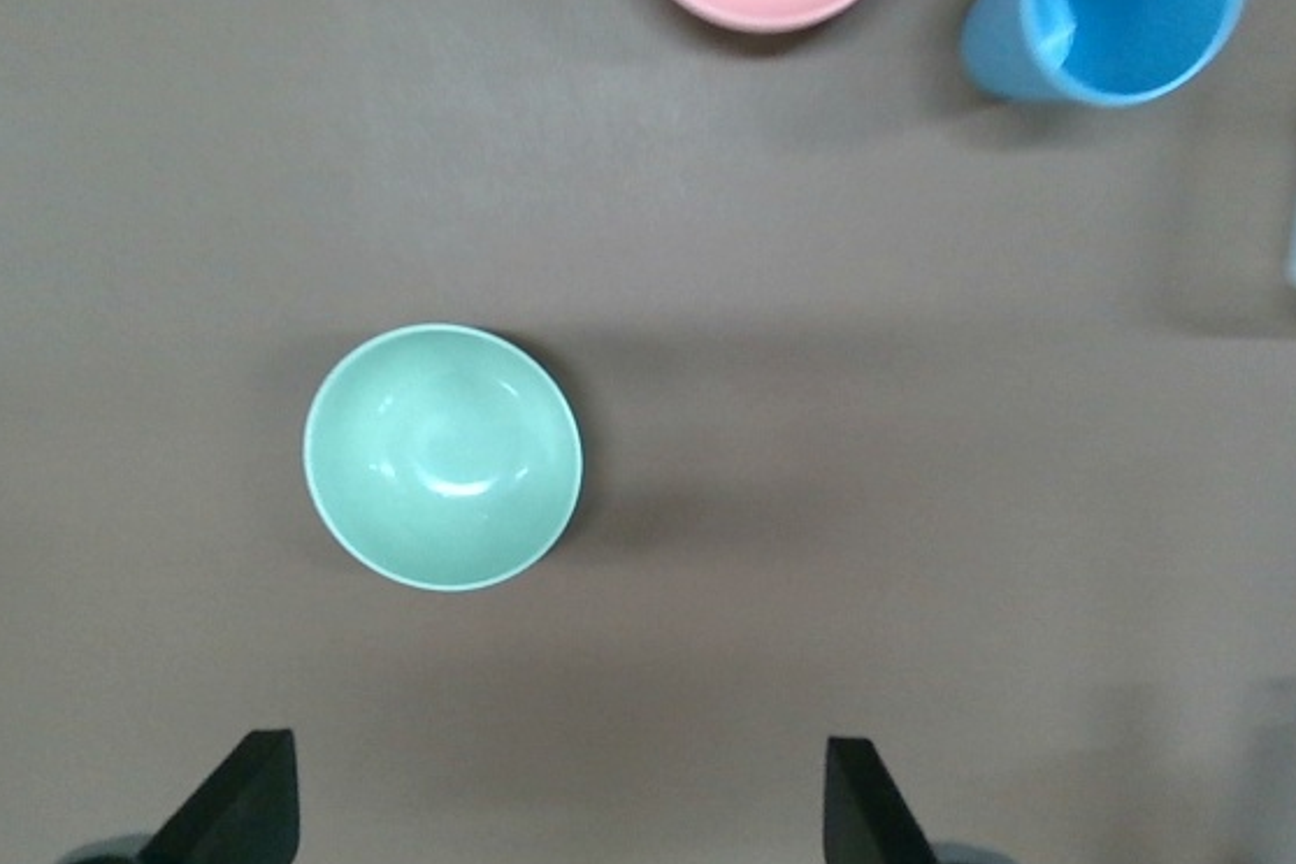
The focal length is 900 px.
> I want to know how far the green bowl is from the camera. Answer in a sentence.
It's roughly 48cm from the lens.
> Teleop here, how wide is the green bowl so I can set the jaws? Tell me briefly.
About 14cm.
